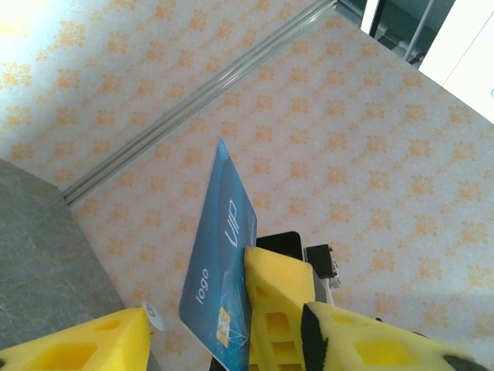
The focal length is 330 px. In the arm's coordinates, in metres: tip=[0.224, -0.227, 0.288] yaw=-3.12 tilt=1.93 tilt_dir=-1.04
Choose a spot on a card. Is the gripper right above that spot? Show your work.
Card: at (216, 266)
Spot straight below the gripper: (213, 333)
Offset right in the picture ≈ -0.014 m
Offset up in the picture ≈ 0.011 m
Picture right, in the arm's axes = (cos(yaw), sin(yaw)) = (cos(-3.12), sin(-3.12)) = (-1.000, -0.022)
Picture up, in the arm's axes = (-sin(yaw), cos(yaw)) = (0.022, -1.000)
Move = offset right × picture right + offset up × picture up = -0.014 × (-1.000, -0.022) + 0.011 × (0.022, -1.000) = (0.014, -0.011) m
New position = tip + move = (0.224, -0.227) + (0.014, -0.011) = (0.238, -0.238) m
Length of the move = √(0.014² + (-0.011)²) = 0.018 m
Lined up (within 0.02 m)? 0.018 < 0.02, so yes
